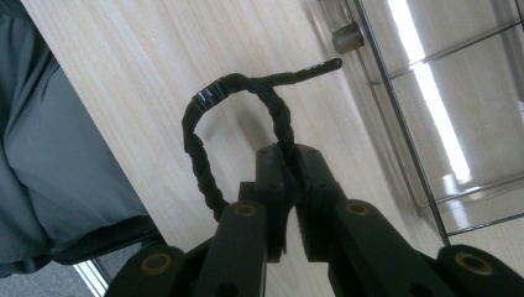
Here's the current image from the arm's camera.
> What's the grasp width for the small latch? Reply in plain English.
To grasp the small latch, the gripper must open about 0.5 inches.
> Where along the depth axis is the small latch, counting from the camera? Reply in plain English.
In camera coordinates, the small latch has a depth of 4.3 inches.
